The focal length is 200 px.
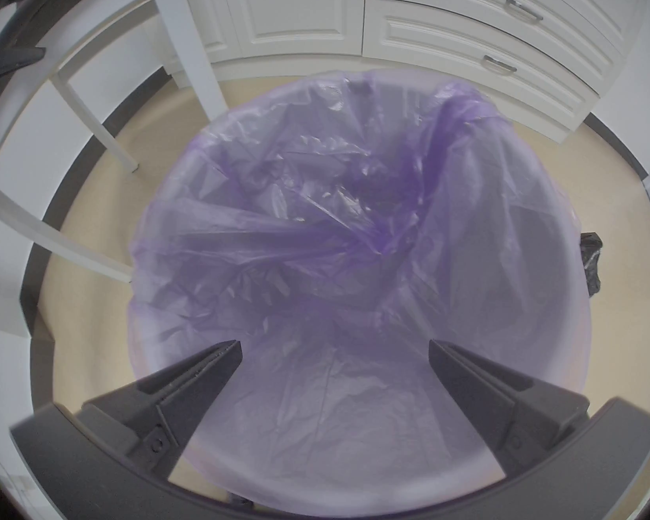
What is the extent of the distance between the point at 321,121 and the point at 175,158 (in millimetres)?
537

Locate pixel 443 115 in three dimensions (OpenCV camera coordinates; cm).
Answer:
(8.3, -9.9, 10.9)

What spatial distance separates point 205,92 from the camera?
153 mm

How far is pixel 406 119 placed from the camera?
0.122 meters

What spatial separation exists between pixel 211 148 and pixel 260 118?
0.125 feet

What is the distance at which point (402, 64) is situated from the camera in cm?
41.9

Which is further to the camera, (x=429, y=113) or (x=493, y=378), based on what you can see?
(x=429, y=113)

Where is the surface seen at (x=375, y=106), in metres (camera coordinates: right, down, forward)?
(0.036, -0.109, 0.120)

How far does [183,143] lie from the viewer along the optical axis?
0.459 meters

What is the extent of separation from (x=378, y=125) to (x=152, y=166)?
0.636 metres

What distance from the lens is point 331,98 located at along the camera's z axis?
0.117m

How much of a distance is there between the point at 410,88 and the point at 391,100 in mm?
16

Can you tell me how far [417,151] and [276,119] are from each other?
0.108m

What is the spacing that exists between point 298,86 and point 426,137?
0.099 m

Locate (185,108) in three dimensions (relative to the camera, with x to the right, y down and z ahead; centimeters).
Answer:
(-51.2, -53.3, 53.1)

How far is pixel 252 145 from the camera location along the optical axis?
119 mm

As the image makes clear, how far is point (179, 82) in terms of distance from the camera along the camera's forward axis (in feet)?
1.866

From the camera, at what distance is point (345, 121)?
13.1 cm

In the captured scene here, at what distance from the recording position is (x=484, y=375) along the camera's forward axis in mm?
53
